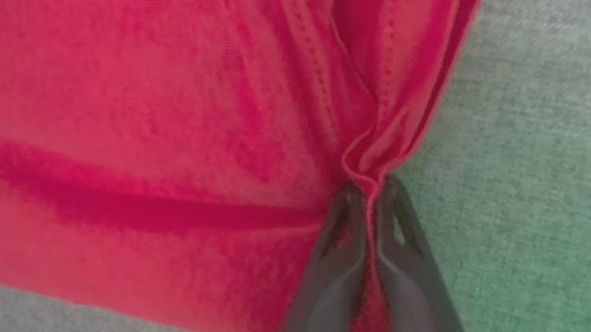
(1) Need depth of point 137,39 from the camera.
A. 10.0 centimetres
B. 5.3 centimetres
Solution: A.
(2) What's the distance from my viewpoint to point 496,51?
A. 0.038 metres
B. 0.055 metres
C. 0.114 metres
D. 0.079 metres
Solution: D.
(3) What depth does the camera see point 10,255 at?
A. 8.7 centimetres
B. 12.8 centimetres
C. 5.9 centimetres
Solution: B.
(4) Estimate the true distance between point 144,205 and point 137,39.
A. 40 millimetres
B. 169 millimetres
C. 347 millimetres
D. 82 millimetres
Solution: A.
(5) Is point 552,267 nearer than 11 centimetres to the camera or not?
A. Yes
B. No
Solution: A.
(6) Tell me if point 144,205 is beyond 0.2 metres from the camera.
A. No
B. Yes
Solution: A.
